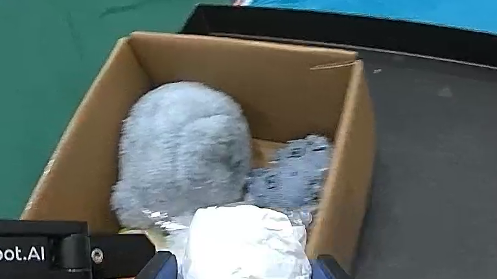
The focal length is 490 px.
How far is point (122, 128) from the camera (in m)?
0.309
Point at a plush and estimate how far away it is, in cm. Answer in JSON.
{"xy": [185, 145], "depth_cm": 26.3}
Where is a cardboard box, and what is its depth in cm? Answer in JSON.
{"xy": [289, 90], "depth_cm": 29.0}
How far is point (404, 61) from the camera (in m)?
0.368
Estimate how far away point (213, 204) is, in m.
0.282
